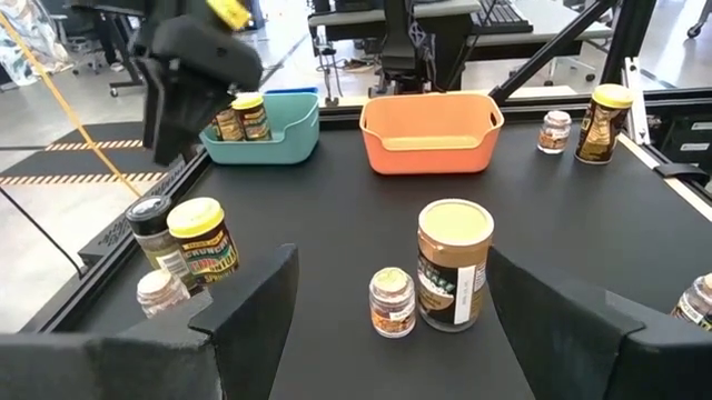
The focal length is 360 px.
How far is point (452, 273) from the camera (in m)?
0.29
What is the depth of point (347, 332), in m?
0.34
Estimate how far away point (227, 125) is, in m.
0.61
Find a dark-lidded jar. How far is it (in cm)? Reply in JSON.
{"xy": [147, 212], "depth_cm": 35.2}
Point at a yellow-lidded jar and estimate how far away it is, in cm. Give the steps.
Position in the image: (196, 217)
Opposite edges: (182, 250), (225, 228)
Apparent span = sqrt((225 - 182)**2 + (250 - 228)**2) = 48 px
True span ~ 4.5 cm
Depth = focal length * true span / apparent span = 360 * 4.5 / 48 = 33.8 cm
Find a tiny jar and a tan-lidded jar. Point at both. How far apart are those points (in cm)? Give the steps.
Tiny jar: pixel (392, 288), depth ~ 30.9 cm
Tan-lidded jar: pixel (456, 222), depth ~ 29.1 cm
Offset in the image plane ~ 7.6 cm
Depth offset = 30.9 - 29.1 = 1.8 cm
Total distance = sqrt(offset in the image plane**2 + depth offset**2) = sqrt(7.6**2 + 1.8**2) = 7.8 cm
